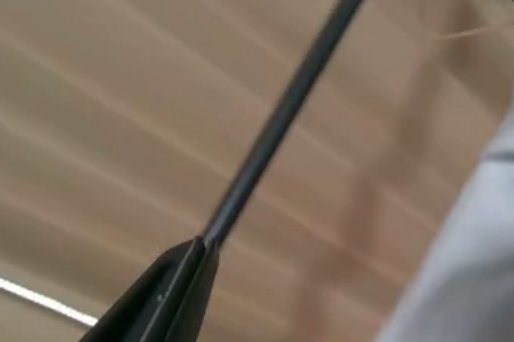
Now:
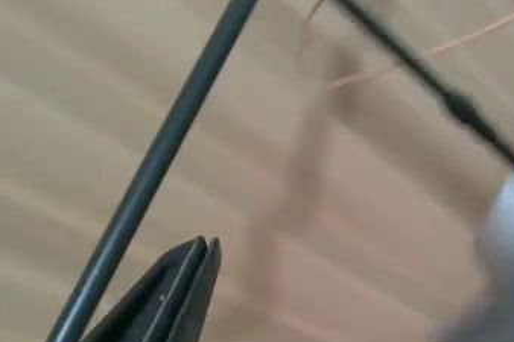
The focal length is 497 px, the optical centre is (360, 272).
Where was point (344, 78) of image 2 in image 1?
[462, 32]
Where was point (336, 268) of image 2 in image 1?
[433, 223]
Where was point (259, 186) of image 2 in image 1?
[368, 136]
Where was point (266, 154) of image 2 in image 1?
[378, 105]
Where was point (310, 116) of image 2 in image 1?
[424, 68]
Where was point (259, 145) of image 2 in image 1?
[371, 95]
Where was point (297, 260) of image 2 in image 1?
[396, 212]
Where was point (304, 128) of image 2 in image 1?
[417, 81]
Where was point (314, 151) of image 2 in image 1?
[424, 104]
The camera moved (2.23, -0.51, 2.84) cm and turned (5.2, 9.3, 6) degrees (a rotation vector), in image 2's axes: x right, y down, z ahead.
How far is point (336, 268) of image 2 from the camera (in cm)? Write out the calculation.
Match in image 1: (433, 223)
Lens distortion: small
With the camera's turn undone = (433, 223) rotated by (-5.2, -9.3, -6) degrees = (349, 265)
Disparity in x = 349 - 336 = 13 px
Pixels from centre = 349 - 360 = -11 px
Depth = (focal length * move right - pixels from centre * move ahead) / disparity = (497 * 2.23 - (-11) * 2.84) / 13 = (1108.31 - (-31.24)) / 13 = 1139.55 / 13 = 87.7 cm
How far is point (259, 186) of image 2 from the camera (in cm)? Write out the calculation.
Match in image 1: (368, 136)
Lens distortion: small
With the camera's turn undone = (368, 136) rotated by (-5.2, -9.3, -6) degrees = (276, 186)
Disparity in x = 276 - 259 = 17 px
Pixels from centre = 276 - 360 = -84 px
Depth = (focal length * move right - pixels from centre * move ahead) / disparity = (497 * 2.23 - (-84) * 2.84) / 17 = (1108.31 - (-238.56)) / 17 = 1346.87 / 17 = 79.2 cm
